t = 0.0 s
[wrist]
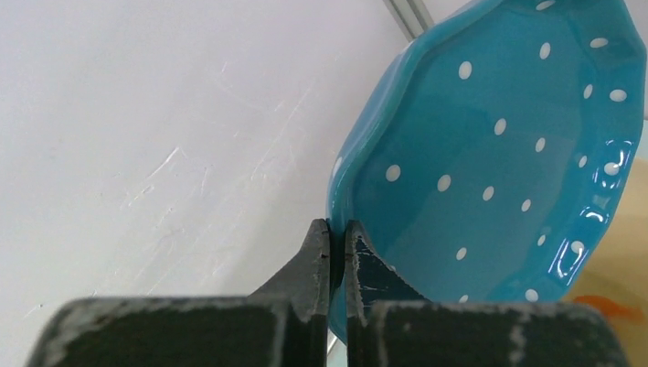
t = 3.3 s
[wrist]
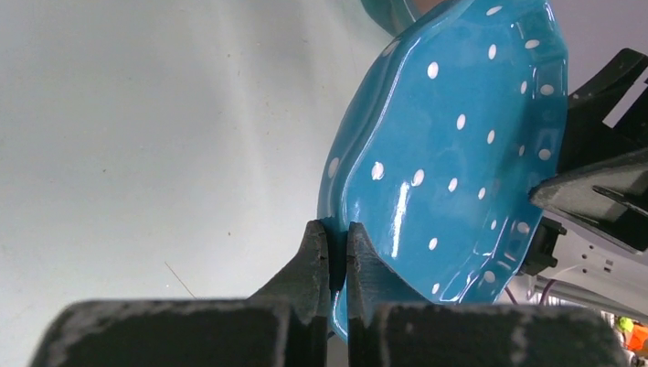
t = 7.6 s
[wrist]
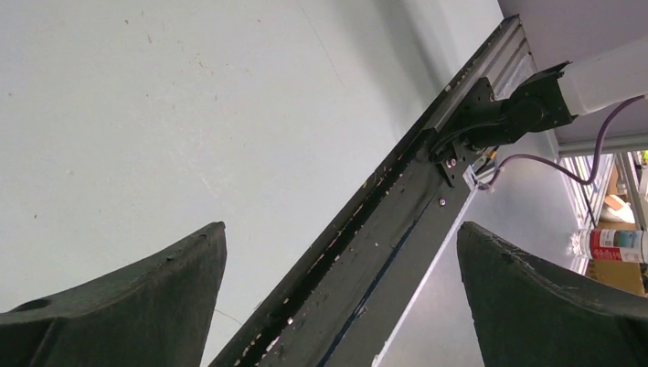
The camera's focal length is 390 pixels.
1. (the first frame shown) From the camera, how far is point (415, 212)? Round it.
About 17 centimetres
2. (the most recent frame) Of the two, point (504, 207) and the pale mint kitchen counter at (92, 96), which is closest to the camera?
The pale mint kitchen counter at (92, 96)
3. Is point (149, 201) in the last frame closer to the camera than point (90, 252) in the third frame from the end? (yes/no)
Yes
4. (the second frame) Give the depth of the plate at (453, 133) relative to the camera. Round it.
About 19 centimetres
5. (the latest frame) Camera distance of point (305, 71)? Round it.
About 39 centimetres
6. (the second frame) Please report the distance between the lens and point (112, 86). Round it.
About 31 centimetres
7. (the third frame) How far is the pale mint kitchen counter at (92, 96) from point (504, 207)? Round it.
About 59 centimetres
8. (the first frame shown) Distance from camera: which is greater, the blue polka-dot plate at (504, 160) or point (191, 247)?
Point (191, 247)
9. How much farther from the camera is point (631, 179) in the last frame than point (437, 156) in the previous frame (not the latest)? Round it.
98 centimetres
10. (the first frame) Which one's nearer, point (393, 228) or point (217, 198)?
Point (393, 228)
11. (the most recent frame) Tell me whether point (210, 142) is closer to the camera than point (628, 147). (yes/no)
Yes
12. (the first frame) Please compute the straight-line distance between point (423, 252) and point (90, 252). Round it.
About 34 centimetres
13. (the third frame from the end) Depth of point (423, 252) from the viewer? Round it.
About 18 centimetres
